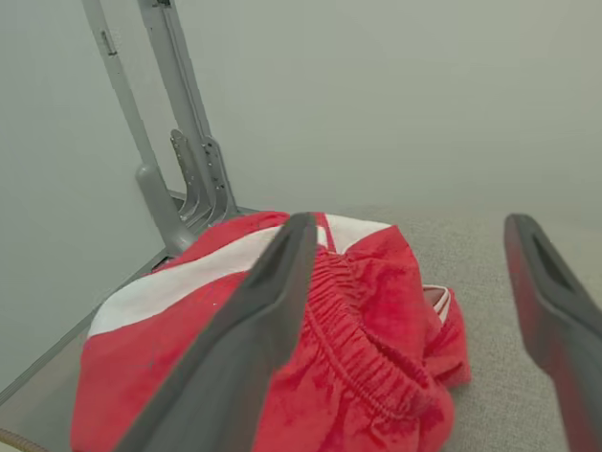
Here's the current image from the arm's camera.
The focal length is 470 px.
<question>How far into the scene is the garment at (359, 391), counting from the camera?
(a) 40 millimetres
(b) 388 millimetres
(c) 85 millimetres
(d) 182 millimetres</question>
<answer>(d) 182 millimetres</answer>
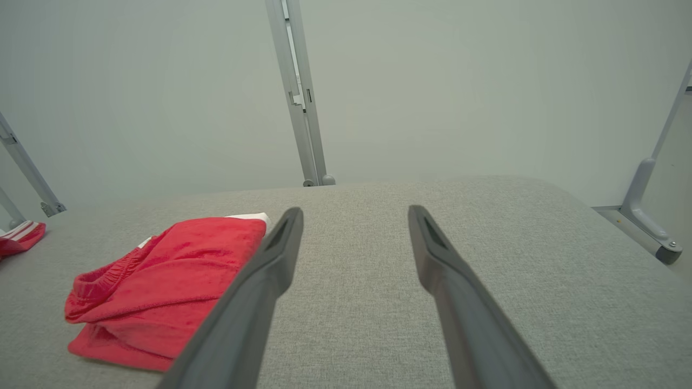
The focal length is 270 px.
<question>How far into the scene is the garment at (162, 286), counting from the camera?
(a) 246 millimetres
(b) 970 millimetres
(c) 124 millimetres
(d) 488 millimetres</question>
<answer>(a) 246 millimetres</answer>
